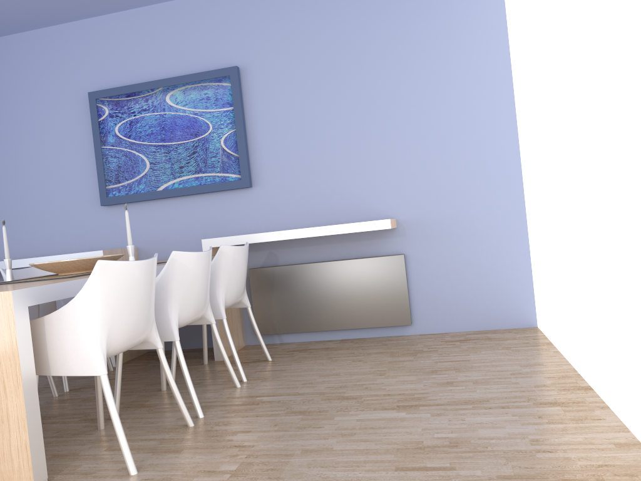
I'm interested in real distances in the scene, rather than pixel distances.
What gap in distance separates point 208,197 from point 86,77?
1.42m

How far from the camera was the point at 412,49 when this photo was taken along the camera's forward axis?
3.91m

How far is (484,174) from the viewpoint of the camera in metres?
3.84

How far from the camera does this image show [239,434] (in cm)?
232

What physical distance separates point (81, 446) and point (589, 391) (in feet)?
7.22

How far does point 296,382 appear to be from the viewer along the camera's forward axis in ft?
9.99

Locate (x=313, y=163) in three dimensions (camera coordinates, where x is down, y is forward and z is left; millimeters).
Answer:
(-570, 4093, 48)

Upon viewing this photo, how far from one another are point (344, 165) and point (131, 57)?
1910 mm

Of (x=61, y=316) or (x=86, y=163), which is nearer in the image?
(x=61, y=316)

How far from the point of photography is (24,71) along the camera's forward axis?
15.0 ft

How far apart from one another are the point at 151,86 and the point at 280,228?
1480 millimetres

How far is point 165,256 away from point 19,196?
1403 millimetres

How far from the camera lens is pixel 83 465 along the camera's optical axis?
2172mm

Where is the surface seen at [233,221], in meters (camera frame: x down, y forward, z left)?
(-0.15, 4.24, 0.67)

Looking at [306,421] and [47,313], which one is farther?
[47,313]

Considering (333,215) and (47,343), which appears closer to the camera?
(47,343)

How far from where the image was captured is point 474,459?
185 cm

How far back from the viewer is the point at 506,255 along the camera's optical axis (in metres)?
3.83

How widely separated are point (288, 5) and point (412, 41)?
3.15ft

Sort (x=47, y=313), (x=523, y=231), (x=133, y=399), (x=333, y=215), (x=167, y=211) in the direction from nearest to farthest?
(x=133, y=399)
(x=47, y=313)
(x=523, y=231)
(x=333, y=215)
(x=167, y=211)

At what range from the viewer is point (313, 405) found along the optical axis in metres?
2.61

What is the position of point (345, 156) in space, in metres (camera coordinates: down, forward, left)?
(-0.61, 4.04, -0.18)

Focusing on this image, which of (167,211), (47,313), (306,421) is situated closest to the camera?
(306,421)
